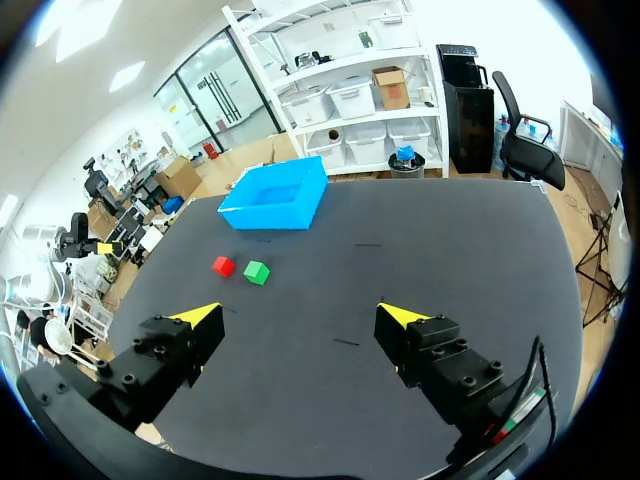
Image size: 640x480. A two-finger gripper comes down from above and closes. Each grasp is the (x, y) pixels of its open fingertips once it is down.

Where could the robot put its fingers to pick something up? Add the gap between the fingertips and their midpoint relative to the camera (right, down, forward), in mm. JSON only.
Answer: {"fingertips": [[217, 283], [235, 255]], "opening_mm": 74, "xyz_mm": [-173, 76, 419]}

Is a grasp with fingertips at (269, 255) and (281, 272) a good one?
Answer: No

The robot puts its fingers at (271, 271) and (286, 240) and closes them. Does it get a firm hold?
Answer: No

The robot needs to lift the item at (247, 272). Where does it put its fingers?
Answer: [[253, 293], [268, 259]]

